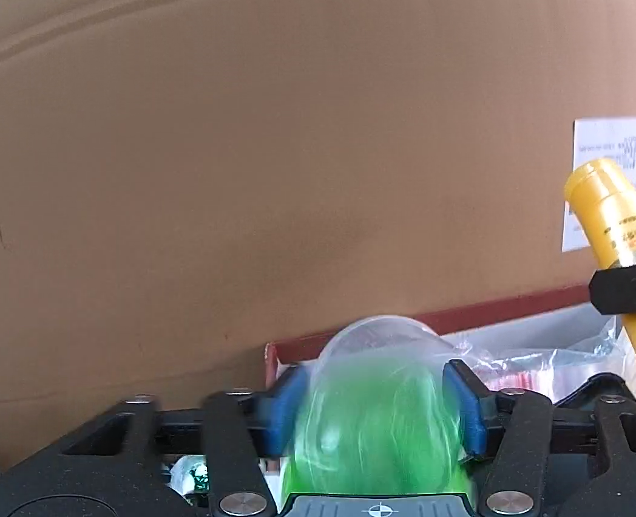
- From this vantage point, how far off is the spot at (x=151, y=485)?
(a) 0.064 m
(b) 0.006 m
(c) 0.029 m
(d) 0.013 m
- a
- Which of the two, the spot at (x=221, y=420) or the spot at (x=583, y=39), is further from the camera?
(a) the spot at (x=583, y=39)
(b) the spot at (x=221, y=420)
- a
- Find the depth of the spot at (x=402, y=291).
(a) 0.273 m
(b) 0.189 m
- a
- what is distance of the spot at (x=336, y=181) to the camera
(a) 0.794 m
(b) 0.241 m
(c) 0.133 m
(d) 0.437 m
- b
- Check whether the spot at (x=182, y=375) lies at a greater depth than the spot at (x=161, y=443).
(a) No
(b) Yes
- b
